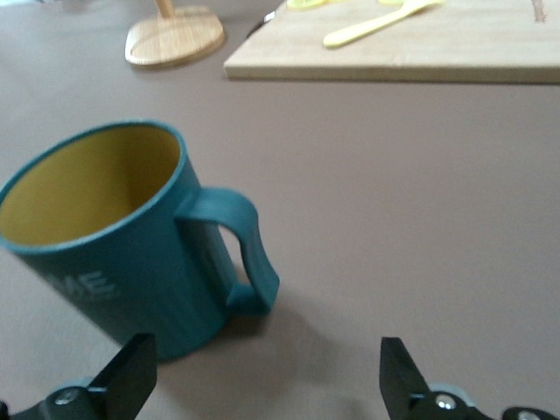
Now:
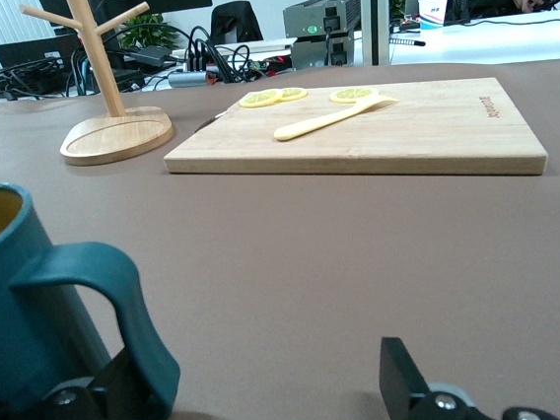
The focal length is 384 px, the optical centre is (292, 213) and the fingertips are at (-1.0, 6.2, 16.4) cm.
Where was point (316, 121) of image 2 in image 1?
[364, 26]
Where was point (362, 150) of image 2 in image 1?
[405, 58]
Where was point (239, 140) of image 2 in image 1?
[290, 46]
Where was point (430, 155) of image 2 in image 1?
[469, 65]
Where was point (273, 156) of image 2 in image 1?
[323, 64]
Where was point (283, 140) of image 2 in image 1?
[332, 47]
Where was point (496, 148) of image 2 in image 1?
[533, 58]
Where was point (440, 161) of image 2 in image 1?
[478, 71]
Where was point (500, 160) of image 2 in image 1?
[535, 70]
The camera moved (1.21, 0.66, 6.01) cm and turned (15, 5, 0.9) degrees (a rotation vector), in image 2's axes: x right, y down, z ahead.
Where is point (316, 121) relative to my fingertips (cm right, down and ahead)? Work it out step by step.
In image 1: (364, 26)
Lens distortion: small
Without the rotation = (364, 26) rotated by (-15, -5, -0.9) degrees = (323, 139)
Disparity in y = 139 - 121 = 18 px
Pixels from centre = 139 - 213 = -74 px
Depth = (focal length * move down - pixels from centre * move ahead) / disparity = (384 * 0.66 - (-74) * 6.01) / 18 = (253.44 - (-444.74)) / 18 = 698.18 / 18 = 38.8 cm
Right of the camera = (x - centre x) * depth / focal length = (316 - 292) * 38.8 / 384 = 2.4 cm
Down from the camera = (y - centre y) * depth / focal length = (121 - 213) * 38.8 / 384 = -9.3 cm
Offset = (right, down, depth) - fingertips = (2.4, -9.3, 38.8) - (-1.0, 6.2, 16.4) = (3.4, -15.5, 22.4) cm
Between the fingers? no
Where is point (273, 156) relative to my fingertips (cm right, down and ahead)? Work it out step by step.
In image 1: (323, 64)
Lens distortion: small
Without the rotation = (323, 64) rotated by (-15, -5, -0.9) degrees = (287, 171)
Disparity in y = 171 - 156 = 15 px
Pixels from centre = 171 - 213 = -42 px
Depth = (focal length * move down - pixels from centre * move ahead) / disparity = (384 * 0.66 - (-42) * 6.01) / 15 = (253.44 - (-252.42)) / 15 = 505.86 / 15 = 33.7 cm
Right of the camera = (x - centre x) * depth / focal length = (273 - 292) * 33.7 / 384 = -1.7 cm
Down from the camera = (y - centre y) * depth / focal length = (156 - 213) * 33.7 / 384 = -5.0 cm
Offset = (right, down, depth) - fingertips = (-1.7, -5.0, 33.7) - (-1.0, 6.2, 16.4) = (-0.7, -11.2, 17.3) cm
Between the fingers? no
